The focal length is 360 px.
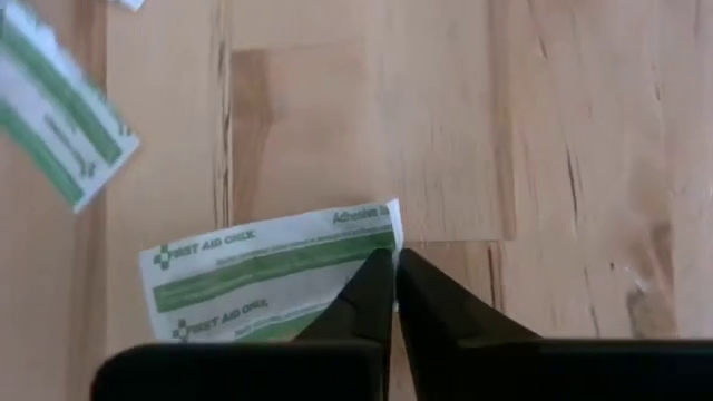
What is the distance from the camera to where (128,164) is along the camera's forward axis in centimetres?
9.7

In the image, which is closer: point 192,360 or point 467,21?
point 192,360

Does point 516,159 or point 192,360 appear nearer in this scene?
point 192,360

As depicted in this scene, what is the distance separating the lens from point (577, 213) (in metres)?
0.087

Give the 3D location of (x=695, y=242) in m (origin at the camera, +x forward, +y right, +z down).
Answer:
(0.084, 0.078, 0.010)

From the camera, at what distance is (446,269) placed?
90 mm

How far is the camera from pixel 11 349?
0.099 metres

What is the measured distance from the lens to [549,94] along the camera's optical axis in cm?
8.6

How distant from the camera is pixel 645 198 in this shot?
8.4cm

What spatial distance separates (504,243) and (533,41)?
4.8 cm

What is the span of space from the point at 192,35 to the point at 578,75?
0.097 meters

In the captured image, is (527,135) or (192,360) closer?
(192,360)

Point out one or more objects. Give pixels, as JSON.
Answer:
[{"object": "green-striped bandage packet", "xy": [267, 277]}]

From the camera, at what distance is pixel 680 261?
0.279 ft

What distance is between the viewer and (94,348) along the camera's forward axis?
0.099m

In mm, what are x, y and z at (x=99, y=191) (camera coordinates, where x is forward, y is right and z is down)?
(97, -72, -3)

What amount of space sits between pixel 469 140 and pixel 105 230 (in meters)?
0.100

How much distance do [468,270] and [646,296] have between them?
0.043 meters
